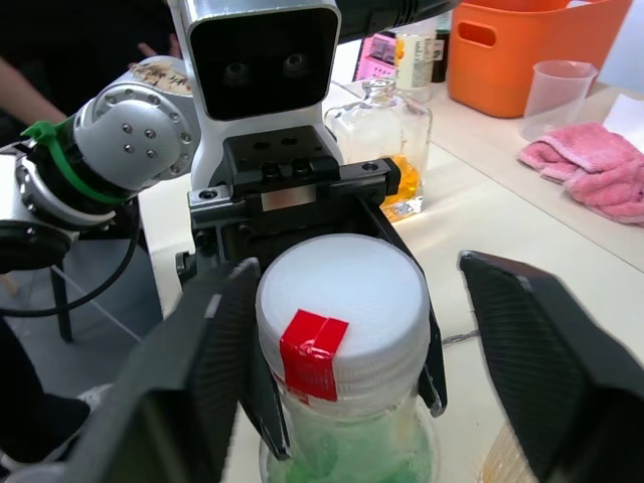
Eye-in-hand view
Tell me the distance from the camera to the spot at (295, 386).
8.2cm
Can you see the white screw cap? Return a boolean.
true
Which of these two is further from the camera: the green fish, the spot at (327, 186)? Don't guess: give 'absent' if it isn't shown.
absent
